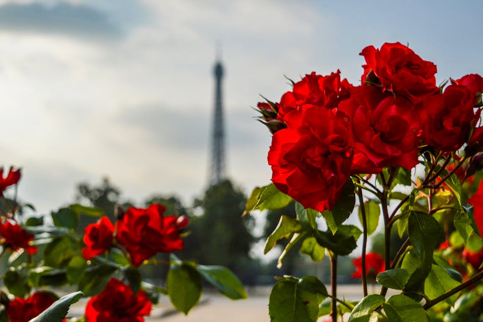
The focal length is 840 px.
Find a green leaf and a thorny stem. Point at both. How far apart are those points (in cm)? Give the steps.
Green leaf: pixel (422, 246), depth: about 62.3 cm
Thorny stem: pixel (364, 241), depth: about 67.3 cm
Offset in the image plane: about 3.4 cm
Depth offset = 67.3 - 62.3 = 5.0 cm
Straight-line distance = sqrt(offset in the image plane^2 + depth offset^2) = sqrt(3.4^2 + 5.0^2) = 6.0 cm
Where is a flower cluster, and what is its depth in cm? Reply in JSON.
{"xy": [371, 122], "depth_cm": 59.9}
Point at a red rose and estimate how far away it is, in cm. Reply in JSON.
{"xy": [312, 156], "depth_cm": 57.7}
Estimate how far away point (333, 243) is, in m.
0.728
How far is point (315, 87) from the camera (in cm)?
65.2
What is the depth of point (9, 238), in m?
0.998
